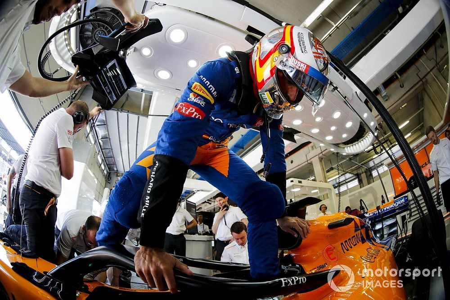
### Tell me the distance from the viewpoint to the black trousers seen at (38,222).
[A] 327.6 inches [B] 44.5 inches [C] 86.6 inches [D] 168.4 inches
[C]

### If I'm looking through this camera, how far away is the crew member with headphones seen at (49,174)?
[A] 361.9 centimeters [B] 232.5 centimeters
[B]

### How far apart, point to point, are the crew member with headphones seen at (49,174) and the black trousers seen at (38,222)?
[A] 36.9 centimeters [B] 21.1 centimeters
[A]

